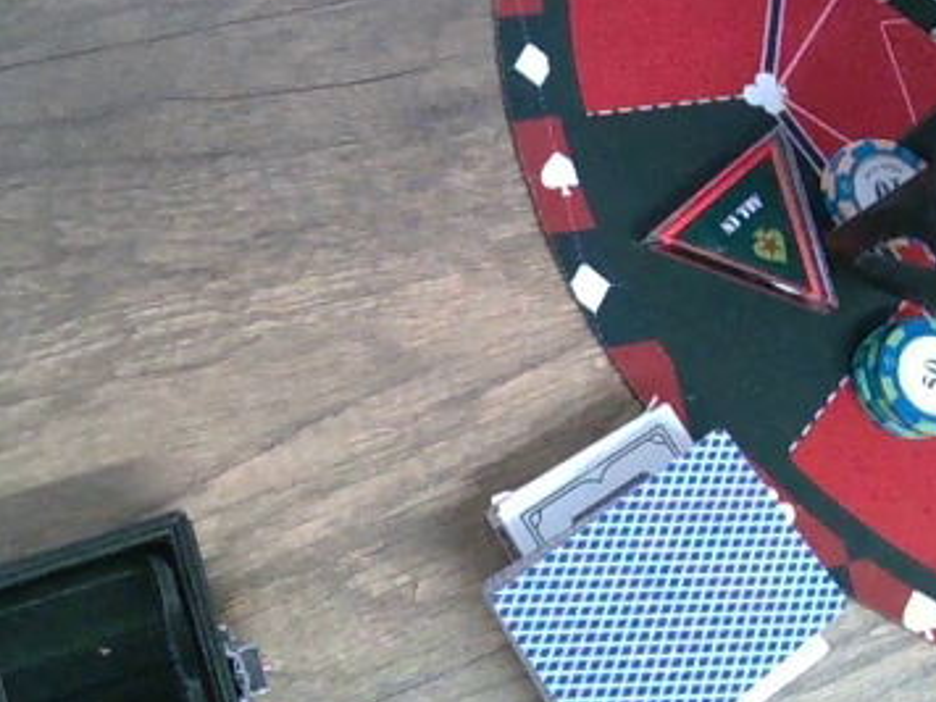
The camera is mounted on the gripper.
[request] Name the horizontal side of the blue-backed card deck seen at [684, 603], as seen in the picture, where the gripper is.
[reply] left
[request] Is it at most 50 centimetres in a straight line from the gripper's fingertips to the triangular marker seen at [750, 230]?
[reply] yep
[request] Judging by the image, which way, down or up, should the triangular marker seen at [750, 230] go to reach the blue-backed card deck seen at [684, 603]?
[reply] down
